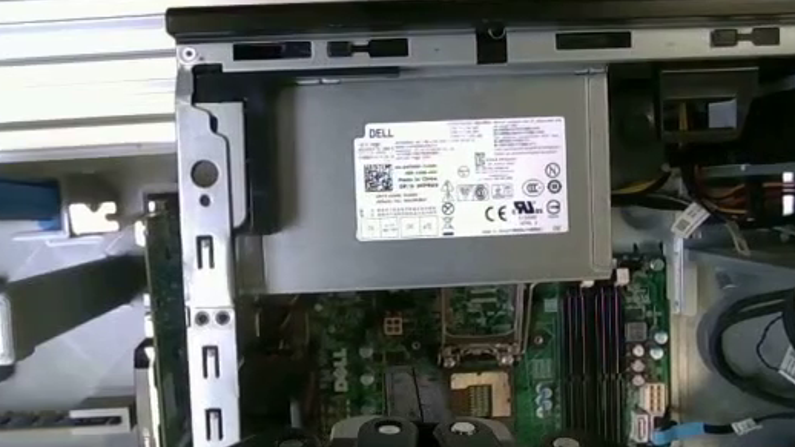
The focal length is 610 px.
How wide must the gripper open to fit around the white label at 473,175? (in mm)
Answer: about 42 millimeters
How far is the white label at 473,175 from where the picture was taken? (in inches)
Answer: about 8.8 inches
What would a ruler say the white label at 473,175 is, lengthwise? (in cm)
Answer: about 7.7 centimeters
